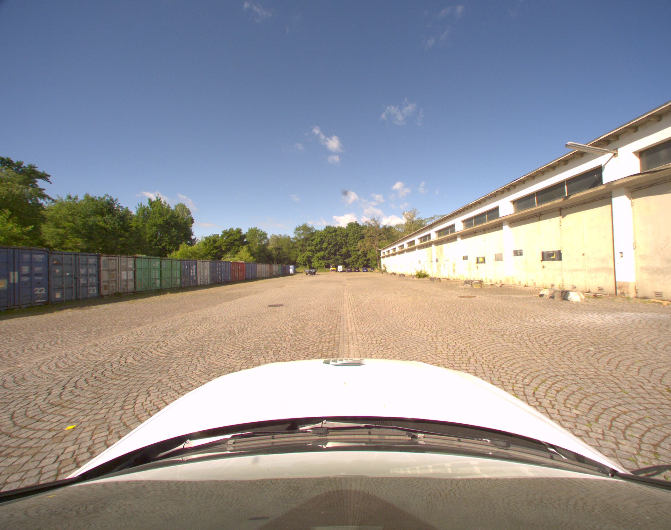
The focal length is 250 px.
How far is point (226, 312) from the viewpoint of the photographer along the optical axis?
383 inches

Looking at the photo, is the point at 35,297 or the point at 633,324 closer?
the point at 633,324

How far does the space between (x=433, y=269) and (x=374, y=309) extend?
65.0 feet

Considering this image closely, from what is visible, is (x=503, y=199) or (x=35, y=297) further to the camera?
(x=503, y=199)

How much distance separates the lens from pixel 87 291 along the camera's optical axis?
13.7 m

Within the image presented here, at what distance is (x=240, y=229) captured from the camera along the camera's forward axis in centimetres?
7399

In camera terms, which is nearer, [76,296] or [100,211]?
[76,296]

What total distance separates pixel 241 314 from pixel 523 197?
49.4 feet

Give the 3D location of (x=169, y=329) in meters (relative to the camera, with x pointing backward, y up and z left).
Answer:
(-6.99, -1.82, 4.77)

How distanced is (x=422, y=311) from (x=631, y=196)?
8.01 m

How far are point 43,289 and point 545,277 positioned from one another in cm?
2360

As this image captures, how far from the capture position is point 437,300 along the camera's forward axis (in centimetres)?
1040

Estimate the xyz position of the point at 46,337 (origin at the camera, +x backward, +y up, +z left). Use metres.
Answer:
(-6.52, -1.89, 7.63)

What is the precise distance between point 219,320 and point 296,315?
2.38 m

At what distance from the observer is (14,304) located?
10.5m

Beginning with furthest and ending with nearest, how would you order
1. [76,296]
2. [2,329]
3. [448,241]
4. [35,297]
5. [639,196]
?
[448,241], [76,296], [35,297], [639,196], [2,329]

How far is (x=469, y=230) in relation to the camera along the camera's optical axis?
61.8 ft

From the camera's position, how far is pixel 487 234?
16830mm

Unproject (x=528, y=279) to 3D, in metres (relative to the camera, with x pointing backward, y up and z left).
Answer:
(-13.25, -0.84, -9.95)

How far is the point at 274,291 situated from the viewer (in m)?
20.0

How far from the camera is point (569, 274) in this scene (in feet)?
35.5

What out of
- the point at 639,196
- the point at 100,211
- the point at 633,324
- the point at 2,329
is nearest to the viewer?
the point at 633,324

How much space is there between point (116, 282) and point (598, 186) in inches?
951
